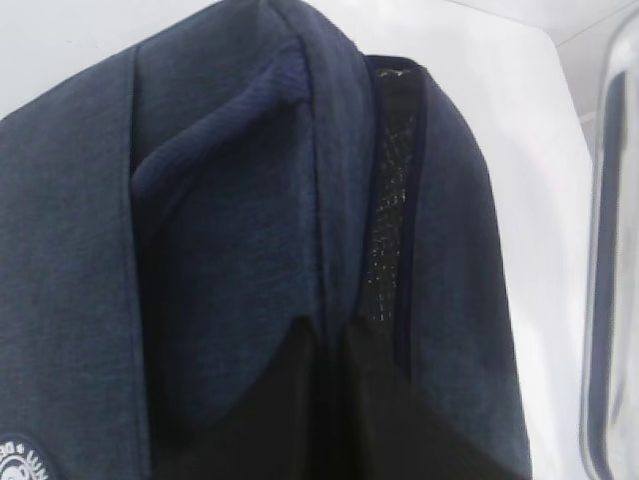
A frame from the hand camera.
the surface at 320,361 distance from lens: 9.8 centimetres.
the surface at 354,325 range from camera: 10.8 centimetres.
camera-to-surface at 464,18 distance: 49.9 centimetres.
